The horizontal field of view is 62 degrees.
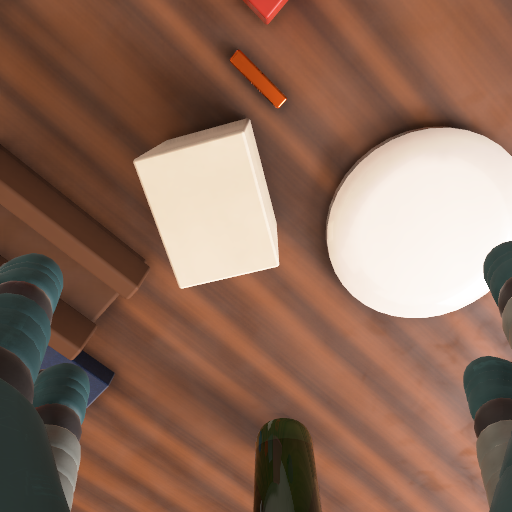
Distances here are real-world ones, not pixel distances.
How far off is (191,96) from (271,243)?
0.139 meters

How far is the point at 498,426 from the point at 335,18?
0.956 feet

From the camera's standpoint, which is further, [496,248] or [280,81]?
[280,81]

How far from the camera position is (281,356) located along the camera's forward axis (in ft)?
1.361

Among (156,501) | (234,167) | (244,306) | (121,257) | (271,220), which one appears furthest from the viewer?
(156,501)

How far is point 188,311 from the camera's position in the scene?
39.8cm

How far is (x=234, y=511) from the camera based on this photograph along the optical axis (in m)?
0.498

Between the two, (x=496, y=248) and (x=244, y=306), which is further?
(x=244, y=306)

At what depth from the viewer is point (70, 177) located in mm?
353

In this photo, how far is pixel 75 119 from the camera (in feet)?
1.099

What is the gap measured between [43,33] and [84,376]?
288 mm

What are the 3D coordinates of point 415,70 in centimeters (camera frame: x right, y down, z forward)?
(11.8, -13.7, 31.6)

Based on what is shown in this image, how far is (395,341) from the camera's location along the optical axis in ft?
1.329

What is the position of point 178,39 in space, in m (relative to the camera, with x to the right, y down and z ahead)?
(-0.057, -0.158, 0.312)

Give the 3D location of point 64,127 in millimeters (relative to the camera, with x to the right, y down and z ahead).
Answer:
(-151, -102, 338)

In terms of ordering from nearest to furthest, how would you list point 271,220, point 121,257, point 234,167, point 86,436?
point 234,167
point 271,220
point 121,257
point 86,436

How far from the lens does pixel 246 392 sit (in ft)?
1.418

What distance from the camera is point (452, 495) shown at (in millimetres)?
480

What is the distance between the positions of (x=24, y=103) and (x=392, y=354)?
38.5 centimetres

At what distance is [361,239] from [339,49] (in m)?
0.144

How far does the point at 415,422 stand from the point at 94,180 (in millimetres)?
390

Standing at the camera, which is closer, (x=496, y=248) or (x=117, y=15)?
(x=496, y=248)

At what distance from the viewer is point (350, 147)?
33.8cm
